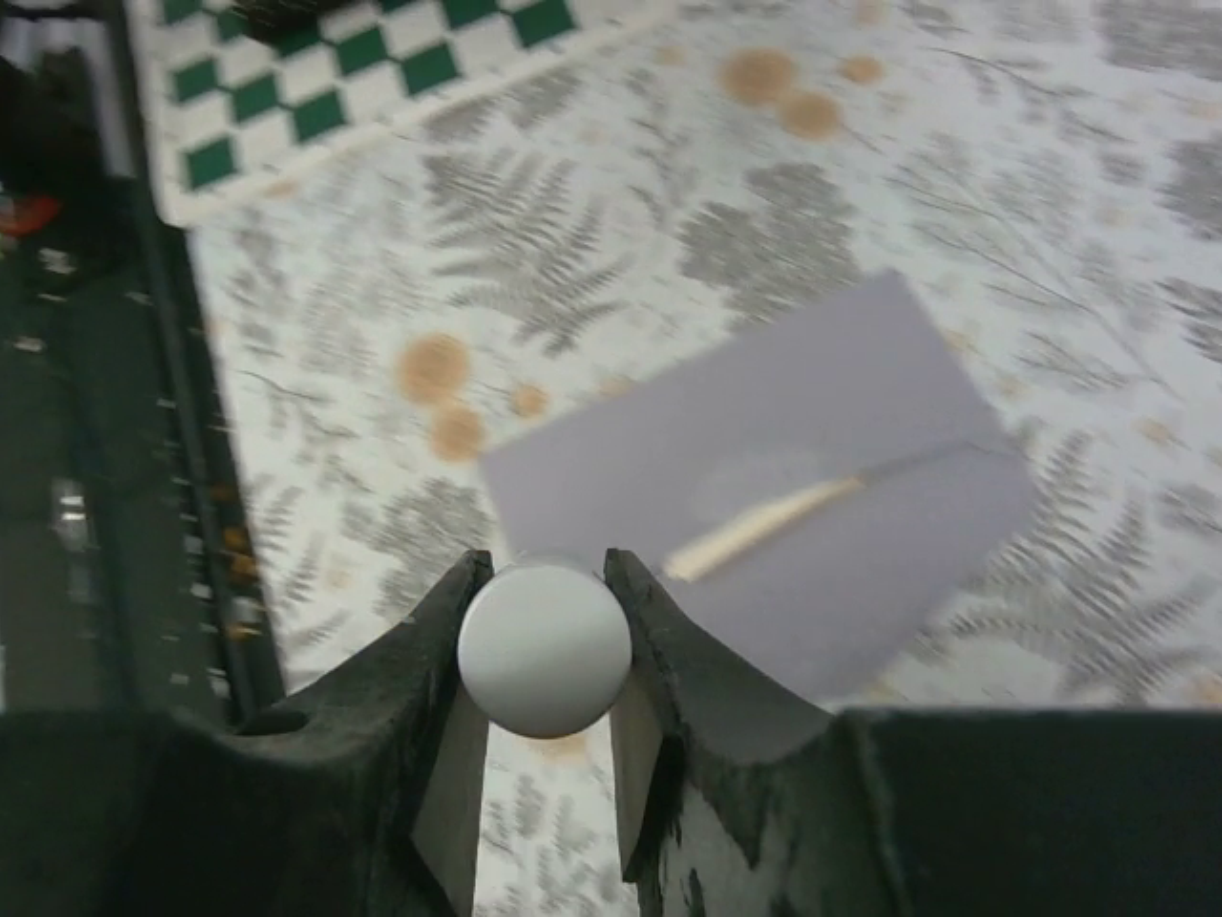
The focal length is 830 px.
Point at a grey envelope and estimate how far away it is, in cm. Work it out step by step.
Pixel: (835, 392)
Endpoints: (699, 358), (853, 689)
Apparent size = √((853 − 699)² + (689 − 358)²) = 365 px
Actual size ≈ 16.4 cm
Depth = focal length × actual size ÷ apparent size = 830 × 16.4 ÷ 365 = 37.3 cm
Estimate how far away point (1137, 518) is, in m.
0.337
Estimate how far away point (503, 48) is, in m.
0.490
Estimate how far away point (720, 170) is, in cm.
43.2
